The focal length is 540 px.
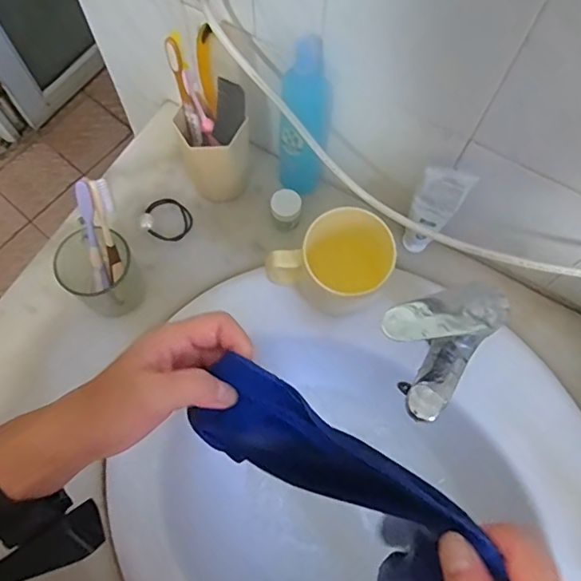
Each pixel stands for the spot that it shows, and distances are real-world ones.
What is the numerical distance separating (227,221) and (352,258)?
170 mm

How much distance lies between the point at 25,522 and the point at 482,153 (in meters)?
0.455

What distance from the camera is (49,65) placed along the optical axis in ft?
4.911

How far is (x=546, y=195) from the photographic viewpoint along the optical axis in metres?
0.480

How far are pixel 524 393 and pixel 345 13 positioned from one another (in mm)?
449

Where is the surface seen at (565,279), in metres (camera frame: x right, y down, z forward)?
(0.291, -0.011, 0.568)

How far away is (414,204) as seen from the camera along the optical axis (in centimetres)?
54.8

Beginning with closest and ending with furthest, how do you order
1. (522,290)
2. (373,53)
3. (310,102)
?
(373,53) → (310,102) → (522,290)

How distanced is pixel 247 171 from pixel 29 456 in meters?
0.424

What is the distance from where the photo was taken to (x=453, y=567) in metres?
0.258

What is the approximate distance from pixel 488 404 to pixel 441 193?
275 millimetres

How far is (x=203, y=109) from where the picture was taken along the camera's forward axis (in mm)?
572

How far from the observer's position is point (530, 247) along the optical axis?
538 mm

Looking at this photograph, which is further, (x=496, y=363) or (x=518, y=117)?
(x=496, y=363)

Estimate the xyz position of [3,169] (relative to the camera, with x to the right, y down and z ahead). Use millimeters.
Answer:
(-818, -345, 1531)

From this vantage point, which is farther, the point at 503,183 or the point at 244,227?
the point at 244,227

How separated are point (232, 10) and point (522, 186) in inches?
12.22

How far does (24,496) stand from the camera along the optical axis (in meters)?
0.326

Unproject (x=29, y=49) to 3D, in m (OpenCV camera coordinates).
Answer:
(-0.698, -0.645, 1.439)

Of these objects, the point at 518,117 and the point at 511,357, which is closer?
the point at 518,117

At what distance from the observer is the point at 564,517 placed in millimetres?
559

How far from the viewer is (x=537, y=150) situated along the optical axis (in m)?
0.448

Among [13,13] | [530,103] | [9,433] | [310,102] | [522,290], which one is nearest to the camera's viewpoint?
[9,433]
